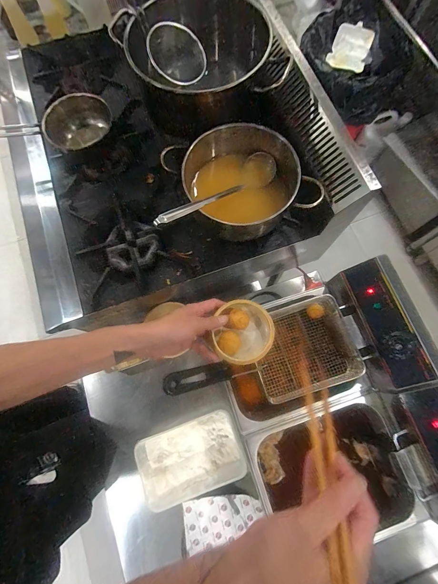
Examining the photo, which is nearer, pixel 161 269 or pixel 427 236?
pixel 161 269

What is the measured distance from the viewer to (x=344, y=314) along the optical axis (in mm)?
628

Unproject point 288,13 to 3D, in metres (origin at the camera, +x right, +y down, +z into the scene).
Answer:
(0.470, -1.890, 1.873)

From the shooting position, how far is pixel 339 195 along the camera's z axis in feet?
1.919

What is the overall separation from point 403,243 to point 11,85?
6.127ft

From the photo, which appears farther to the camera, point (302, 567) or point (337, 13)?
point (337, 13)

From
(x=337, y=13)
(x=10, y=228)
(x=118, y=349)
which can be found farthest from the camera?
(x=10, y=228)

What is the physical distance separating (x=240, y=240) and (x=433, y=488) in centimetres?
61.9

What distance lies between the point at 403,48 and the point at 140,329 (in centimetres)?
165.1

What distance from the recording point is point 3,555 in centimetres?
34.7

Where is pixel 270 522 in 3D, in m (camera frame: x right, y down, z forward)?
(0.049, 0.219, 0.262)

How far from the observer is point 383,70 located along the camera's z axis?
126.0 cm

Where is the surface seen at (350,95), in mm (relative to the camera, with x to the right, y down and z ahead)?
(621, -927, 1302)

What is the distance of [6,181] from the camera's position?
1.632m

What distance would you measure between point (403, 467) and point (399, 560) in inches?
13.14

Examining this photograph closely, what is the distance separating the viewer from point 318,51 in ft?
4.510

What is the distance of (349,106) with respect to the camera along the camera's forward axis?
135.6 centimetres

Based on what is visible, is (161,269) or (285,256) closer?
(161,269)

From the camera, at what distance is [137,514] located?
1.059 meters

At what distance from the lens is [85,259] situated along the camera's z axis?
67.9 cm

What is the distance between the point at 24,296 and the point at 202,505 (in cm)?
128.1

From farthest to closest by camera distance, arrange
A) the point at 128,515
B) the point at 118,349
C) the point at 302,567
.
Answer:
the point at 128,515 > the point at 118,349 > the point at 302,567

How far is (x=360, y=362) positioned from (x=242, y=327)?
30.6 centimetres
